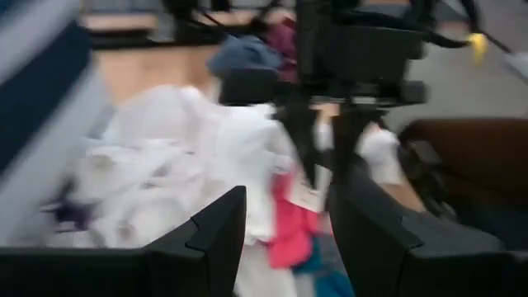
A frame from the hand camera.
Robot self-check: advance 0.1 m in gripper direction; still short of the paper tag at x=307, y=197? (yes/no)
yes
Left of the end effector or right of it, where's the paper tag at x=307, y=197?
right
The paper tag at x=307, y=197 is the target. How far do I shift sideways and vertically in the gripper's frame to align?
right 0.033 m, down 0.087 m
